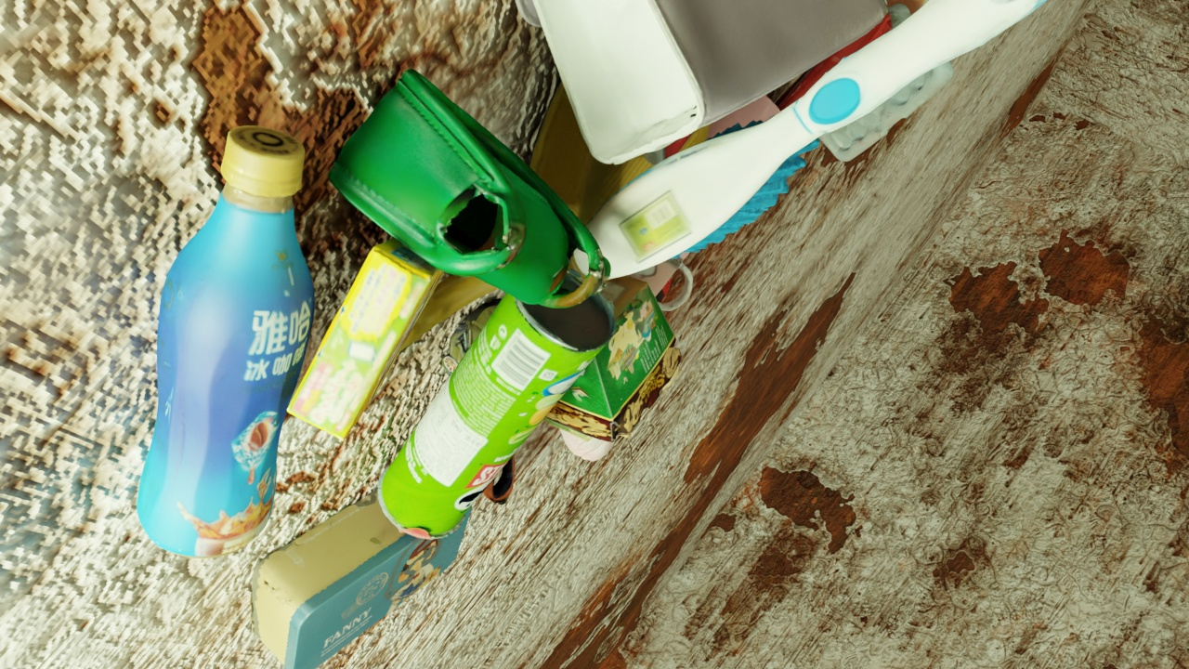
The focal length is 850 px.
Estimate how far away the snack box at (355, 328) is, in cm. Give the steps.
Opposite edges: (411, 252), (314, 427)
True span parallel to the image plane ≈ 10.4 cm
Span in pixels = √((411 − 314)² + (427 − 252)²) = 200 px
Depth = focal length × true span / span in pixels = 850 × 10.4 / 200 = 44.2 cm
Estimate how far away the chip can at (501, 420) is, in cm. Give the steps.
Opposite edges: (596, 292), (405, 533)
True span parallel to the image plane ≈ 20.8 cm
Span in pixels = √((596 − 405)² + (533 − 292)²) = 308 px
Depth = focal length × true span / span in pixels = 850 × 20.8 / 308 = 57.4 cm
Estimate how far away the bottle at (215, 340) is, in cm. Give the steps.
Opposite edges: (267, 127), (196, 555)
True span parallel to the image plane ≈ 20.0 cm
Span in pixels = √((267 − 196)² + (555 − 127)²) = 434 px
Depth = focal length × true span / span in pixels = 850 × 20.0 / 434 = 39.2 cm
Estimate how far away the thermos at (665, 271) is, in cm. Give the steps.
Opposite edges: (762, 97), (646, 281)
True span parallel to the image plane ≈ 18.5 cm
Span in pixels = √((762 − 646)² + (281 − 97)²) = 218 px
Depth = focal length × true span / span in pixels = 850 × 18.5 / 218 = 72.1 cm
